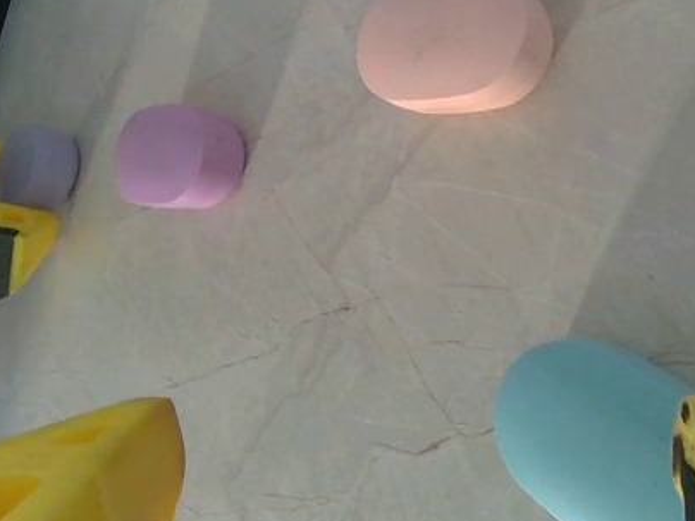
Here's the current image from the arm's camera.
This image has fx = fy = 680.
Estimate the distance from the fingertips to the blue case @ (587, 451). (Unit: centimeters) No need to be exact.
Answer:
7 cm
